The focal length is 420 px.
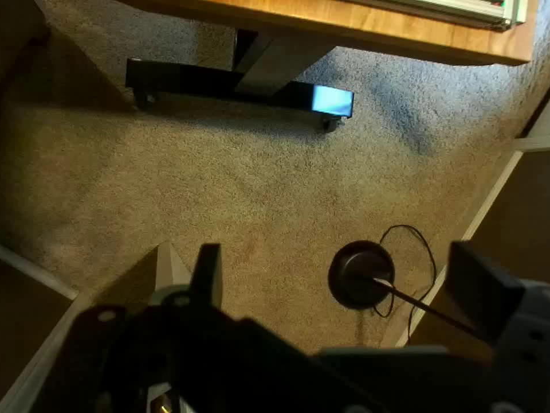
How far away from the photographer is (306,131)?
1.259 m

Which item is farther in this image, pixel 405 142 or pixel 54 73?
pixel 405 142

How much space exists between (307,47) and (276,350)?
0.618 metres

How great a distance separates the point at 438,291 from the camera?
1.382 m

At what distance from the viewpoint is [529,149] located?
137.8 cm

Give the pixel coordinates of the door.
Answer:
(168, 266)

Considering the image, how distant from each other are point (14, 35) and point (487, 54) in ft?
3.071

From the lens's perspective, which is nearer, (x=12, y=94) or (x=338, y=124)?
(x=12, y=94)

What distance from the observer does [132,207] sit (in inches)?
45.02

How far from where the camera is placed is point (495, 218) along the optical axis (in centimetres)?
134.0

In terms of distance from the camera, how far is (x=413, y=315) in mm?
1361

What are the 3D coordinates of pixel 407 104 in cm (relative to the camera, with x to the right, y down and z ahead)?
(41.0, -31.9, 133.4)

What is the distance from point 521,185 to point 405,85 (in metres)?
0.469

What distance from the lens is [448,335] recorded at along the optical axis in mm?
1224

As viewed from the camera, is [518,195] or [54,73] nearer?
[54,73]

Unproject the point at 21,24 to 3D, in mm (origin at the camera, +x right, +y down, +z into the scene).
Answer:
(-557, -400, 901)

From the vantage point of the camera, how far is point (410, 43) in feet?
1.773

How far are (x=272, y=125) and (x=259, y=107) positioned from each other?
0.212 feet
